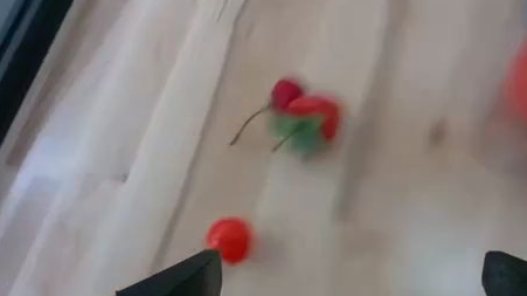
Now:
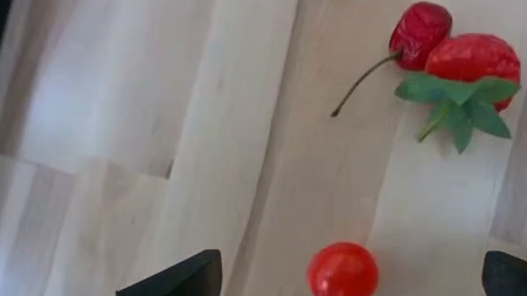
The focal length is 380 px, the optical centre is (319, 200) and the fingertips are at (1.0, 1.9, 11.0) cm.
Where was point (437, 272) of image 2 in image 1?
[300, 242]
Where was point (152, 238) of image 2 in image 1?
[108, 221]
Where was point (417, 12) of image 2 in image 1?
[282, 83]
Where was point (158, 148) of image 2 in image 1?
[119, 164]
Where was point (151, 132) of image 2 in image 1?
[115, 155]
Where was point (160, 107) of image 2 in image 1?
[124, 139]
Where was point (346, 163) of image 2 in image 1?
[239, 173]
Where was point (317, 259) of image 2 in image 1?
[212, 226]
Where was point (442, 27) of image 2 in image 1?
[295, 91]
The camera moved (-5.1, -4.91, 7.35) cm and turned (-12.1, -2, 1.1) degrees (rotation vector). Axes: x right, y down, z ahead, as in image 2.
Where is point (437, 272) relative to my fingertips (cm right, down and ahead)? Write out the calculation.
Same point in image 1: (300, 242)
Lens distortion: small
With the camera's turn undone = (300, 242) rotated by (12.1, 2, -1.1) degrees = (313, 162)
Disparity in x = 313 - 437 = -124 px
Pixels from centre = 313 - 319 = -6 px
Depth = (focal length × move right - pixels from centre × move ahead) / disparity = (380 × (-5.1) - (-6) × 7.35) / (-124) = (-1938 - (-44.1)) / (-124) = -1893.9 / (-124) = 15.3 cm
Right of the camera = (x - centre x) × depth / focal length = (437 - 319) × 15.3 / 380 = 4.8 cm
Down from the camera = (y - centre y) × depth / focal length = (272 - 200) × 15.3 / 380 = 2.9 cm
From the fingertips = (right, down, depth) - fingertips = (4.8, 2.9, 15.3) - (1.0, 1.9, 11.0) = (3.8, 1.0, 4.3) cm
Between the fingers? no
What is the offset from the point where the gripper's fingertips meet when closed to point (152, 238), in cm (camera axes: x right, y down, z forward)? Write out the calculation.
Same point in image 1: (108, 221)
Lens distortion: small
With the camera's turn undone = (108, 221) rotated by (12.1, 2, -1.1) degrees = (123, 145)
Disparity in y = 145 - 238 = -93 px
Pixels from centre = 145 - 200 = -55 px
Depth = (focal length × move down - pixels from centre × move ahead) / disparity = (380 × (-4.91) - (-55) × 7.35) / (-93) = (-1865.8 - (-404.25)) / (-93) = -1461.55 / (-93) = 15.7 cm
Right of the camera = (x - centre x) × depth / focal length = (152 - 319) × 15.7 / 380 = -6.9 cm
Down from the camera = (y - centre y) × depth / focal length = (238 - 200) × 15.7 / 380 = 1.6 cm
From the fingertips = (right, down, depth) - fingertips = (-6.9, 1.6, 15.7) - (1.0, 1.9, 11.0) = (-7.9, -0.3, 4.7) cm
Between the fingers? no
